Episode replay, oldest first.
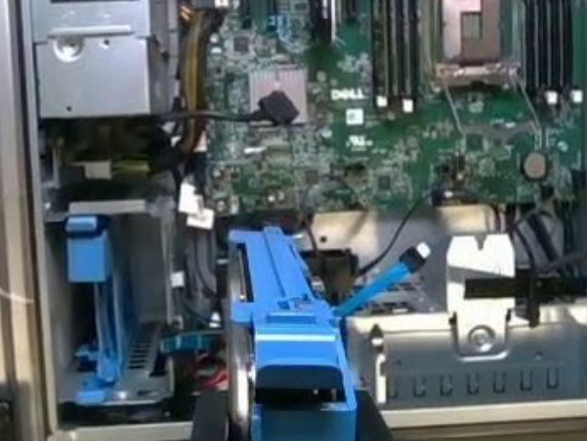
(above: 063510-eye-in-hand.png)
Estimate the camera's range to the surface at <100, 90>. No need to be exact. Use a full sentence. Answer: The camera is separated from the surface at <100, 90> by 366 mm.
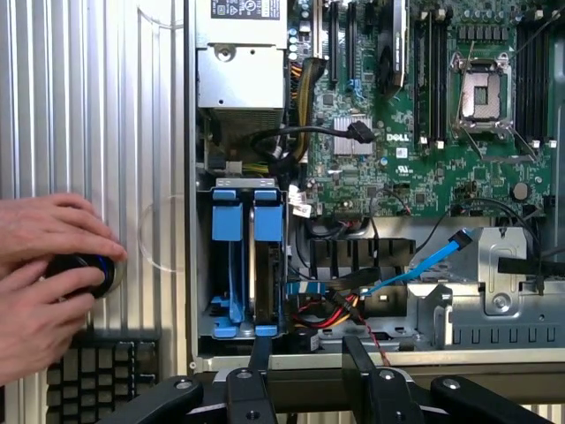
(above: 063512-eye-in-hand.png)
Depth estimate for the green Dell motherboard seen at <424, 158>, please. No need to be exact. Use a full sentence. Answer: Measured from the camera, the green Dell motherboard seen at <424, 158> is 415 mm away.
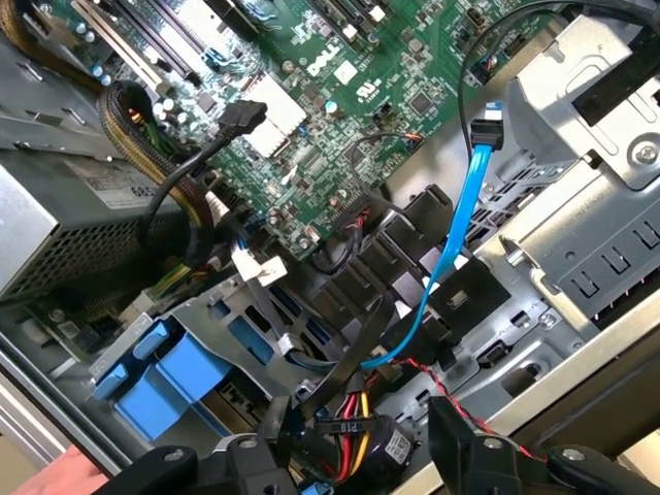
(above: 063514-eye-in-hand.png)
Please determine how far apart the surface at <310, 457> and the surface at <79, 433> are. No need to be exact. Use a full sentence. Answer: The real-world distance between the surface at <310, 457> and the surface at <79, 433> is approximately 108 mm.
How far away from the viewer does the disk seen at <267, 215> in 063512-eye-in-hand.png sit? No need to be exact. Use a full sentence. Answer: Seen from the camera, the disk seen at <267, 215> in 063512-eye-in-hand.png lies at a depth of 269 mm.
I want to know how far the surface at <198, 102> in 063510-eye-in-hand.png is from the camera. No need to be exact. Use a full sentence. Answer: The z-distance from the camera to the surface at <198, 102> in 063510-eye-in-hand.png is 442 mm.
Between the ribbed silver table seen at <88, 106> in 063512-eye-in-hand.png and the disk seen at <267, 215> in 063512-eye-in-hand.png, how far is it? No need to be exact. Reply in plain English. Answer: Straight-line distance, the disk seen at <267, 215> in 063512-eye-in-hand.png to the ribbed silver table seen at <88, 106> in 063512-eye-in-hand.png: 302 mm.
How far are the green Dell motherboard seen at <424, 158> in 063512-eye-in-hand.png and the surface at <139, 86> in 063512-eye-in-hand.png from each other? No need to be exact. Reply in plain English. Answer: Straight-line distance, the green Dell motherboard seen at <424, 158> in 063512-eye-in-hand.png to the surface at <139, 86> in 063512-eye-in-hand.png: 357 mm.
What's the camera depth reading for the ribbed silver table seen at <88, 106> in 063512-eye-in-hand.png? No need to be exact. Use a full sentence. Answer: The ribbed silver table seen at <88, 106> in 063512-eye-in-hand.png has a depth from the camera of 419 mm.
